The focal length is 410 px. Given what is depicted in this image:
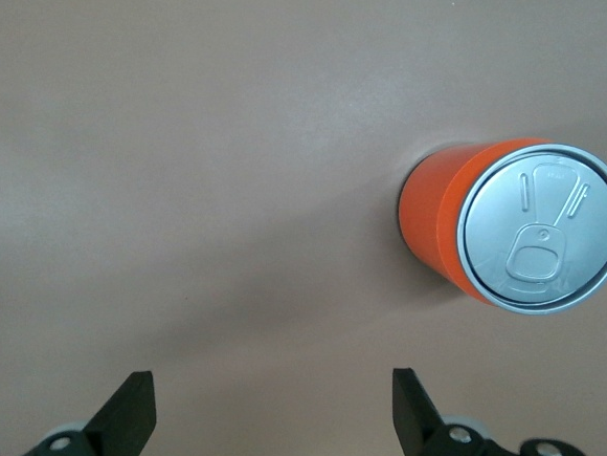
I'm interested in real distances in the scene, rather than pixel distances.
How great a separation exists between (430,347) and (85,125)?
0.606 metres

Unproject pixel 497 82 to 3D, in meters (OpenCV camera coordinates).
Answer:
(0.271, -0.203, 0.563)

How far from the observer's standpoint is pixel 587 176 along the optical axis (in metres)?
0.379

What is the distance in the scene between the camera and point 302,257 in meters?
0.600

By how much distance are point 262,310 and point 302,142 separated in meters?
0.257

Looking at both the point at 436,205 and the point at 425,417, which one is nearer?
the point at 425,417

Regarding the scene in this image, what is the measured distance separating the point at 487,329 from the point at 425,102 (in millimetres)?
353

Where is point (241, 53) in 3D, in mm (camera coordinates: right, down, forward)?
(-86, -239, 555)

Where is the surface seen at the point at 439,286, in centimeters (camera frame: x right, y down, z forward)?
(20.3, 8.8, 60.8)

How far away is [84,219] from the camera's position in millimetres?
589

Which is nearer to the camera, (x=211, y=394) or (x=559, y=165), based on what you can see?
(x=559, y=165)

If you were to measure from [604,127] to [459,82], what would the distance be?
0.218 metres

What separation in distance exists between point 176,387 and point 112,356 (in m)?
0.109

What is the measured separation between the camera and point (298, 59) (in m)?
0.556

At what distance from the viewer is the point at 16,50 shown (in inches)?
21.76

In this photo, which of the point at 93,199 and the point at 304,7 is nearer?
the point at 304,7

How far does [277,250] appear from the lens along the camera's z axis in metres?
0.598

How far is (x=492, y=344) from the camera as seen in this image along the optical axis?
2.043 feet

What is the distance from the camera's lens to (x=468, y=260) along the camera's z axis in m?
0.394

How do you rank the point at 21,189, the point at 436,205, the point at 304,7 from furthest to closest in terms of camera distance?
1. the point at 21,189
2. the point at 304,7
3. the point at 436,205

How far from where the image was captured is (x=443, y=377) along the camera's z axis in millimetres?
631

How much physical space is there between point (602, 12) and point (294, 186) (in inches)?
18.90

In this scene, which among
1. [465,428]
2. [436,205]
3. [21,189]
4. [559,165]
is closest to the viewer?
[465,428]
